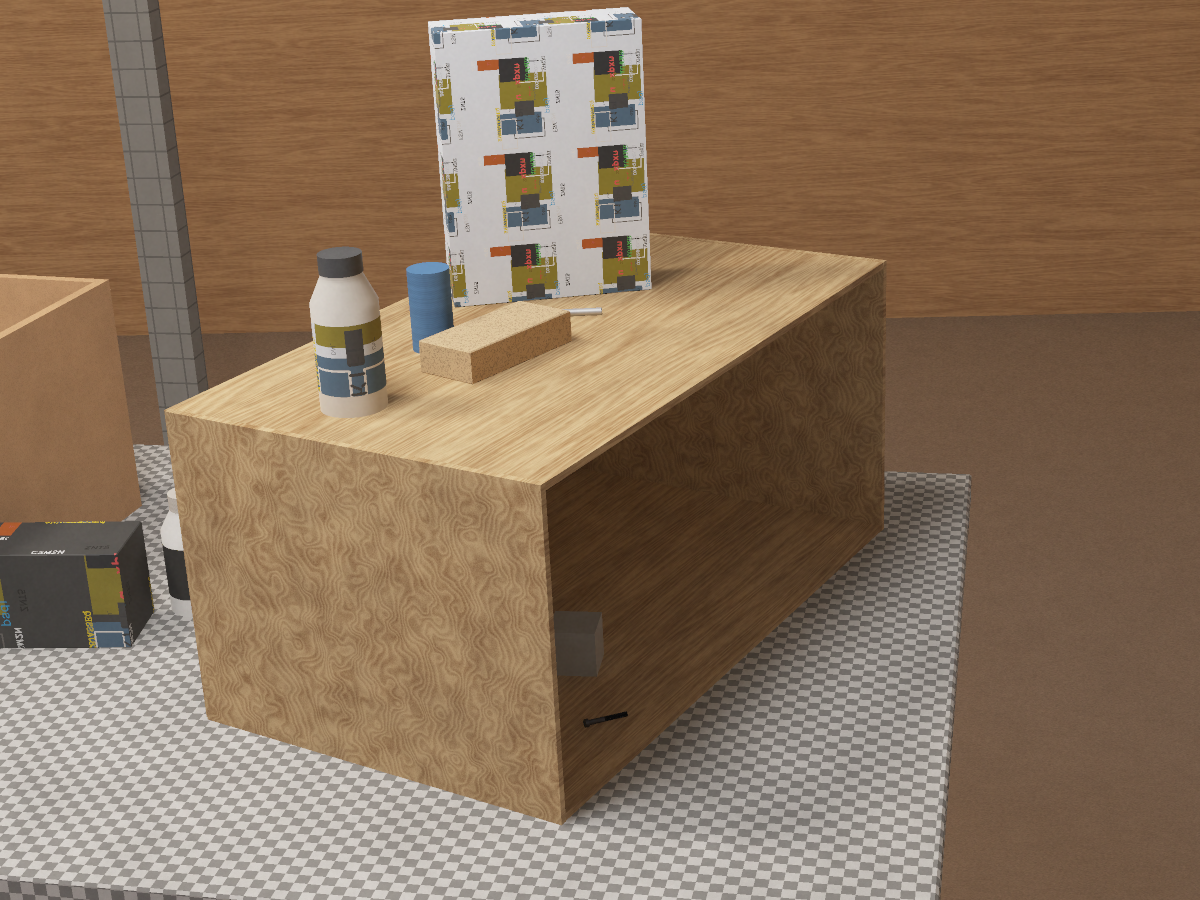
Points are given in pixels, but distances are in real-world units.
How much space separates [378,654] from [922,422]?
105.77 inches

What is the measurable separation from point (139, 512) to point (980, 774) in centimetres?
132.3

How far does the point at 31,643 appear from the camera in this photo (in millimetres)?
1537

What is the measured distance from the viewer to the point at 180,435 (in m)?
1.329

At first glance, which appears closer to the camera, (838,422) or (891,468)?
(838,422)

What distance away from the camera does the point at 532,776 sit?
4.147 feet

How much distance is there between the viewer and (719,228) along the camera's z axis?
443.5 cm

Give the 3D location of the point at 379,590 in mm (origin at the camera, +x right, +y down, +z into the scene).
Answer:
(-146, 93, 1279)

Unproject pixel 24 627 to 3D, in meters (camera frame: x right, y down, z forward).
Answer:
(-0.457, 0.141, 1.532)

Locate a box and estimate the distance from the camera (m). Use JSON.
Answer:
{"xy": [542, 155], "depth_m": 1.488}

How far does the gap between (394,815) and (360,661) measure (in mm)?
106

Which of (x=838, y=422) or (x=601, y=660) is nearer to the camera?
(x=601, y=660)

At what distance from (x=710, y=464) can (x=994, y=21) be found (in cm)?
276.0

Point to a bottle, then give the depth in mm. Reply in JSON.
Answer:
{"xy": [347, 337], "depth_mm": 1280}

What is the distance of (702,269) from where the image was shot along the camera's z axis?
5.211ft

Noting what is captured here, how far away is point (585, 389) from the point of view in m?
1.332

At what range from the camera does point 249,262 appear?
178.86 inches

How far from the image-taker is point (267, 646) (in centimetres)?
135.7

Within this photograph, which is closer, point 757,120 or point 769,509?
point 769,509
